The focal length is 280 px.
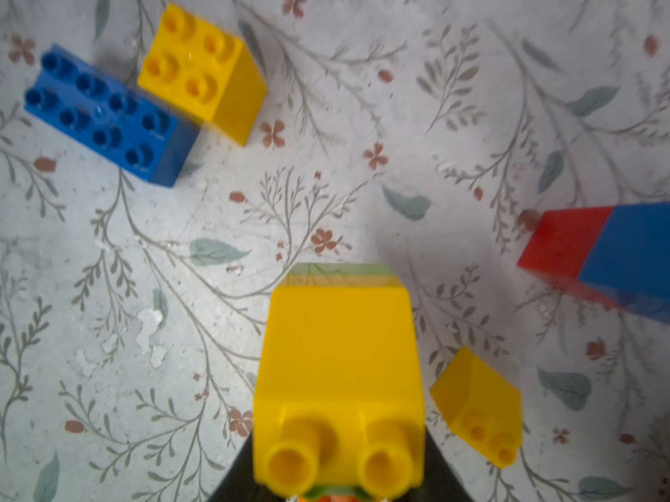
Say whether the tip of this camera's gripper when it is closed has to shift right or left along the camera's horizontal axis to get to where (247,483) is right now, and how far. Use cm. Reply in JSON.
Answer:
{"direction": "left", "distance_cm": 2.1}

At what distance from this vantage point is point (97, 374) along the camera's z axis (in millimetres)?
156

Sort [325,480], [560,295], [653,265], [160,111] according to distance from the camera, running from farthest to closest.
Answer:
[560,295] > [160,111] > [653,265] > [325,480]

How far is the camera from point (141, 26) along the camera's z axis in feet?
0.474

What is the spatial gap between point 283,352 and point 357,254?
95 mm

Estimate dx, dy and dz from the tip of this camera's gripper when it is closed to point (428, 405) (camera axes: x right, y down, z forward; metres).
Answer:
(0.050, 0.031, 0.061)

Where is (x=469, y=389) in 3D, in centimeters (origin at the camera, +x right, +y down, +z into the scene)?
(6.2, 5.9, 12.9)

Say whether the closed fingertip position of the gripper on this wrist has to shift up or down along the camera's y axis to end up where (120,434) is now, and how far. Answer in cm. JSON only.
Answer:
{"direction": "down", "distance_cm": 4.5}

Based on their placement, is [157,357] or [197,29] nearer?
[197,29]

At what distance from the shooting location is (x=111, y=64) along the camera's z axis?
14.6 cm

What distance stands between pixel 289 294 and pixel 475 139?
5.19 inches

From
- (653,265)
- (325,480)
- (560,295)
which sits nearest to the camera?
(325,480)

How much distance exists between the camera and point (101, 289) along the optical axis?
6.02 inches

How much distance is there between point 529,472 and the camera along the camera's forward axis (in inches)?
6.26

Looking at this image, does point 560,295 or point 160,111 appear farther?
point 560,295

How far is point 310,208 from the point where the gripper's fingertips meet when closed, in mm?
90

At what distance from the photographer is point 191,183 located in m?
0.149

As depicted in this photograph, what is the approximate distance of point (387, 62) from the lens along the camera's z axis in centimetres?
14.4

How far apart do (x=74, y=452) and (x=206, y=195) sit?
0.499 feet

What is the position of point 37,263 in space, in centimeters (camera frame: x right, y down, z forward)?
(-15.8, 0.6, 15.2)

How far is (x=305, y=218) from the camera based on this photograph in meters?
0.150

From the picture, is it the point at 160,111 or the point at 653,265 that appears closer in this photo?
the point at 653,265

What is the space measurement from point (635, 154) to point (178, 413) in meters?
0.280

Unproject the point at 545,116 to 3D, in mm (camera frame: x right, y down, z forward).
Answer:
(111, -67, 145)

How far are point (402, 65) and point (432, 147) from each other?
1.66 inches

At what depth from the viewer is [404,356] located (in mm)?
61

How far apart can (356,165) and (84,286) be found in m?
0.157
